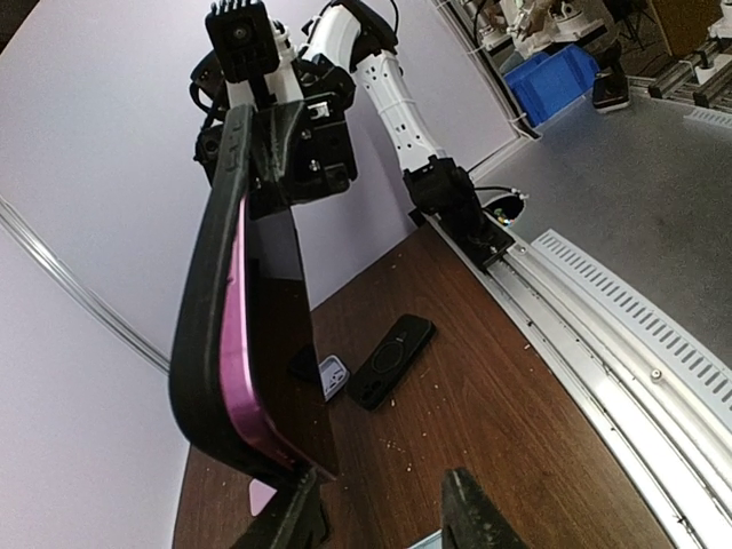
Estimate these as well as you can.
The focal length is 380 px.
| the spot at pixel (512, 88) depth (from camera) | 69.5 cm. |
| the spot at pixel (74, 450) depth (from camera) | 52.3 cm. |
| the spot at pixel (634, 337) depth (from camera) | 32.0 cm. |
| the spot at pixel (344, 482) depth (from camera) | 43.3 cm. |
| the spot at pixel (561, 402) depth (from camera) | 33.3 cm. |
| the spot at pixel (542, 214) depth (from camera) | 54.3 cm. |
